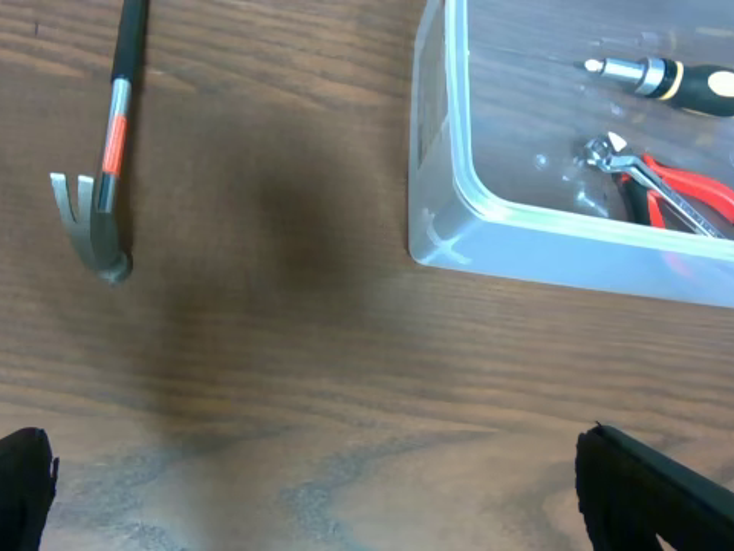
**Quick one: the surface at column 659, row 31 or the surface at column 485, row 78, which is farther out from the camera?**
surface at column 659, row 31

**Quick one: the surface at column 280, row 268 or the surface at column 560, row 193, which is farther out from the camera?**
surface at column 560, row 193

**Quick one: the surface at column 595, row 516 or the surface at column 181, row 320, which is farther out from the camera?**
surface at column 181, row 320

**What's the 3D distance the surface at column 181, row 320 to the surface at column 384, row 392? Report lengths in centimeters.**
10.9

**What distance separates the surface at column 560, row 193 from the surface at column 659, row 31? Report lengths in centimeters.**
17.6

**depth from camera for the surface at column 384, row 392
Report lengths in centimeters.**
25.5

